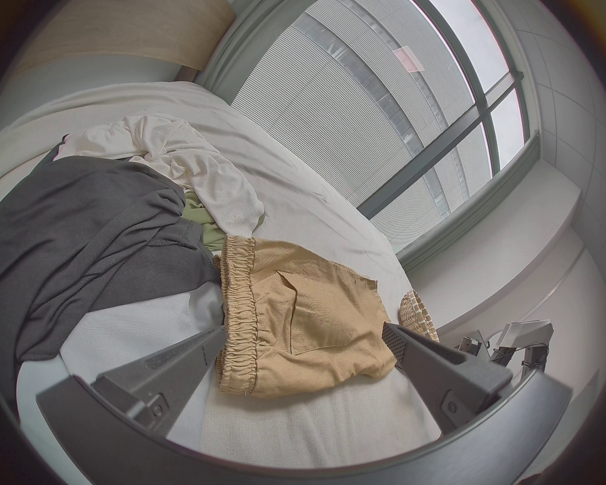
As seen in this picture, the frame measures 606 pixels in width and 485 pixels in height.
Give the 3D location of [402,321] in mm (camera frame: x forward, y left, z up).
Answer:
(493, -343, -270)

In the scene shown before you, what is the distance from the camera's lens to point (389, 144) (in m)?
1.115

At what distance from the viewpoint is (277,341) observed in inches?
6.12

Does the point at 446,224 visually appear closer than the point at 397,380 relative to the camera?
No

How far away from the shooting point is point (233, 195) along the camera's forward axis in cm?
26.0

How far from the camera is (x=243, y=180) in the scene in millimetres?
299

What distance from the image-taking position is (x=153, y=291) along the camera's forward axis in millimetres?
109

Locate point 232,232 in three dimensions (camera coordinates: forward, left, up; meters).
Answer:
(0.242, 0.107, 0.015)

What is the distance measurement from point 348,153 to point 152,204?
4.240 feet

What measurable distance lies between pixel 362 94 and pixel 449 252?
187.2cm

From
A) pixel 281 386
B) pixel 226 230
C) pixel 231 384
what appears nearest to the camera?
pixel 231 384

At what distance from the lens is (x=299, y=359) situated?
165 mm

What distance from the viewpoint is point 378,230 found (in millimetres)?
1451

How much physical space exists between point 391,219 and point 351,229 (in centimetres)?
97.3

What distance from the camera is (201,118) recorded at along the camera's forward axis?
40.1 centimetres

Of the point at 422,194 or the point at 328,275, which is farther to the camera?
the point at 422,194

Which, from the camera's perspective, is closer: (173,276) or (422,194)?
(173,276)

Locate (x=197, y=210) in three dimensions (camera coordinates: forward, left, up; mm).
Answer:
(204, 144, 44)

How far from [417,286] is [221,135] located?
2.269 meters

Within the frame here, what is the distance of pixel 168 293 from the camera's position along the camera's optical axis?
120mm

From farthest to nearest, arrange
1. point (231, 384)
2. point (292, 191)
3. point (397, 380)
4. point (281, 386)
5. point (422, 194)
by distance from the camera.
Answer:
point (422, 194)
point (292, 191)
point (397, 380)
point (281, 386)
point (231, 384)

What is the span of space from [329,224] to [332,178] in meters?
0.849

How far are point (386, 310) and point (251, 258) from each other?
0.488 m
